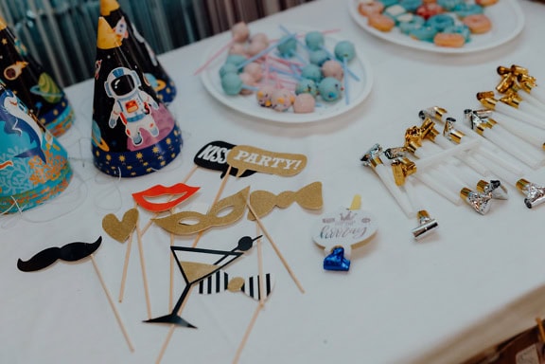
Length of the white plate near (290,115) (longest side)?
[1] 12.0 cm [2] 6.4 cm [3] 41.7 cm [4] 22.4 cm
Answer: [4]
How much length does the white plate with candy near (288,76) have?
[1] 11.8 cm [2] 23.1 cm
Answer: [2]
What's the biggest dimension of the astronaut print party hat near (127,114)?
[1] 12.6 cm [2] 8.5 cm [3] 18.6 cm
Answer: [3]
Which is closer to the camera if you compare the gold glitter mask prop near (207,218) and the white plate with candy near (288,76)?
[1] the gold glitter mask prop [2] the white plate with candy
Answer: [1]
Find the distance between the astronaut print party hat near (127,114) and the camera.
[1] 187.2 cm [2] 93.5 cm [3] 46.8 cm [4] 374.4 cm
Answer: [2]
How far is the white plate near (290,115) from where the picture was taken?
[1] 169.1 cm [2] 63.7 cm [3] 103.8 cm
Answer: [3]
